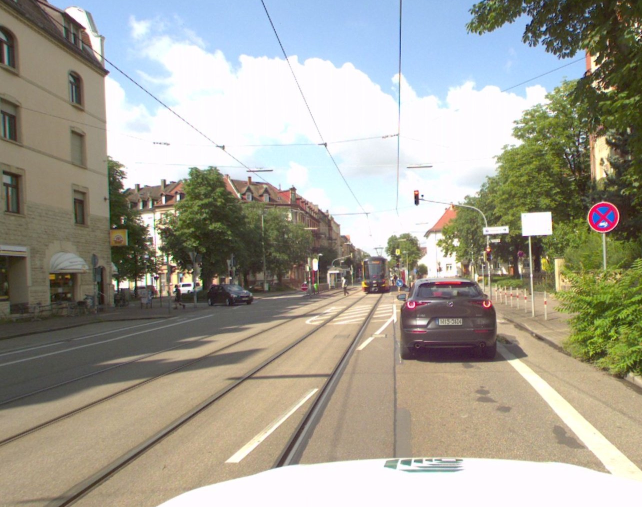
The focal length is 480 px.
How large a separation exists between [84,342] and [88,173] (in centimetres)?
1797

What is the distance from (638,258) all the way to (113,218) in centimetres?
3923

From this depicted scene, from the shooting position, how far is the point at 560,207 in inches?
1274

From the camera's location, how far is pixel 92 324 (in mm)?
24830

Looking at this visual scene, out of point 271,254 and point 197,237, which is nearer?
point 197,237

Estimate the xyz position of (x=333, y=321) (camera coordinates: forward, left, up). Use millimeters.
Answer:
(17490, -612, -2423)

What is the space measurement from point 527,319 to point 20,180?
25235 mm

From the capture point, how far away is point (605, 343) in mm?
7300

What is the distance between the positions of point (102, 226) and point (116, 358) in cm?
2407

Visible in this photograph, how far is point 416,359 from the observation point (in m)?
8.69

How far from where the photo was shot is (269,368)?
8.64 metres

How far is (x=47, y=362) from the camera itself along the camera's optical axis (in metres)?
12.5

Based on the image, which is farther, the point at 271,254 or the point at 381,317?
the point at 271,254

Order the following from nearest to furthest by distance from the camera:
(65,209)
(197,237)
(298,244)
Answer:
(65,209) → (197,237) → (298,244)

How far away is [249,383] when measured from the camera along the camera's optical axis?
7.51 meters

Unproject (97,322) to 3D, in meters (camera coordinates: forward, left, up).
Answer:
(25.30, 10.04, -3.25)

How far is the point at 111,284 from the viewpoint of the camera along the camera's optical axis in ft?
113

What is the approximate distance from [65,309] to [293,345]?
21839 mm

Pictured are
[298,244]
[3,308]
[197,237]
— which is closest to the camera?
[3,308]

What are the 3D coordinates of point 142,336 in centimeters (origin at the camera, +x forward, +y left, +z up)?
(1763, 567, -279)

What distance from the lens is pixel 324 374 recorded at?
774cm

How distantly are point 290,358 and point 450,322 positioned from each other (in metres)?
3.22

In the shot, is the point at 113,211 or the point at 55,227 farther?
the point at 113,211
